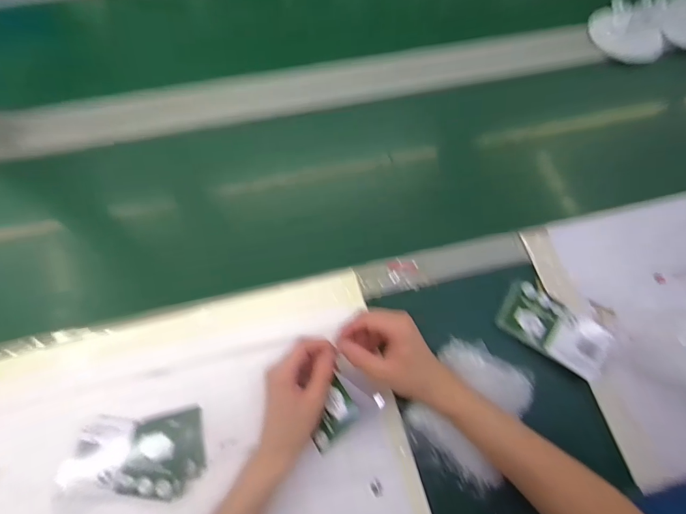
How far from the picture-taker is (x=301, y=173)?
796mm

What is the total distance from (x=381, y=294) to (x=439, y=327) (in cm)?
27.3

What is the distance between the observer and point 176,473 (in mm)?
401

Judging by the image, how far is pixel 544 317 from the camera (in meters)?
0.47

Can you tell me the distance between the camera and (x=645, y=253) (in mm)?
588

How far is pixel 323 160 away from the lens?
0.79m

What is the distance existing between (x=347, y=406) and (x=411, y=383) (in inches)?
2.88

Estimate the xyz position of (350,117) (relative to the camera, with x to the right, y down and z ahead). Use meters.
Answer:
(0.016, -0.289, 0.746)

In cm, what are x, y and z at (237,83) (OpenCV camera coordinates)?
(-21.3, -34.8, 72.6)

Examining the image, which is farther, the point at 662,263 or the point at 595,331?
the point at 662,263

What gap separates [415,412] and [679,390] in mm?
329

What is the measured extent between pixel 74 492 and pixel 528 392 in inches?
20.78

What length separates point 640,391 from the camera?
47.9 centimetres

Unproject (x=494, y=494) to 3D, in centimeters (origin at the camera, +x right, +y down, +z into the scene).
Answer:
(16.7, 26.2, 39.8)

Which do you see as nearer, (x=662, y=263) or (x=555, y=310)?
(x=555, y=310)

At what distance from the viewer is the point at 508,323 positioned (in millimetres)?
479

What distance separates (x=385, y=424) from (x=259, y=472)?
0.493 ft

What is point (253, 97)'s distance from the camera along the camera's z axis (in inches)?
28.60

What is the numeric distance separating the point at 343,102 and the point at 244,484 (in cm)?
66.1

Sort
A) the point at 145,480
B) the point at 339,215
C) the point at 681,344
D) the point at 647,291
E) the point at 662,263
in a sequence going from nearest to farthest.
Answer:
the point at 145,480 → the point at 681,344 → the point at 647,291 → the point at 662,263 → the point at 339,215

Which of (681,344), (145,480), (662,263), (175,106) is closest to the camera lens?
(145,480)

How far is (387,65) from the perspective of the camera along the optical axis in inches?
27.28

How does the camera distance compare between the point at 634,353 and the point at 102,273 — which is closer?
the point at 634,353
